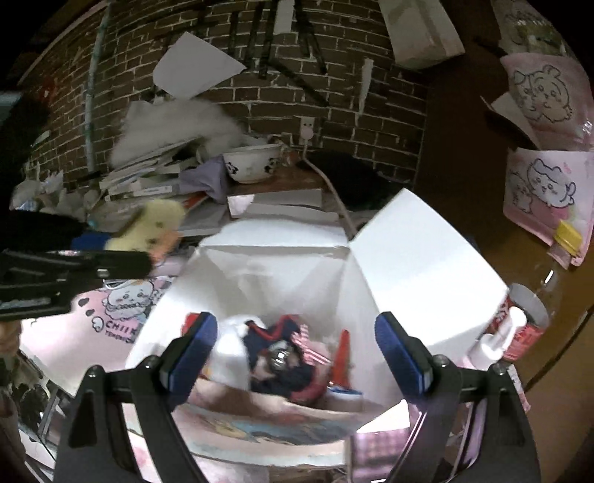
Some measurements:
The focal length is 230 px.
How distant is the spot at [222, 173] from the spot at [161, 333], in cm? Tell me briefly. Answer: Looks like 33.2 centimetres.
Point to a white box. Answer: [408, 253]
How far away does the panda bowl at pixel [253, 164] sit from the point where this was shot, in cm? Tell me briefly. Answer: Looks like 36.2 centimetres.
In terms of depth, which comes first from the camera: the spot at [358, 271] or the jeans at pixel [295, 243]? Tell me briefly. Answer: I don't see the jeans anywhere in the frame.
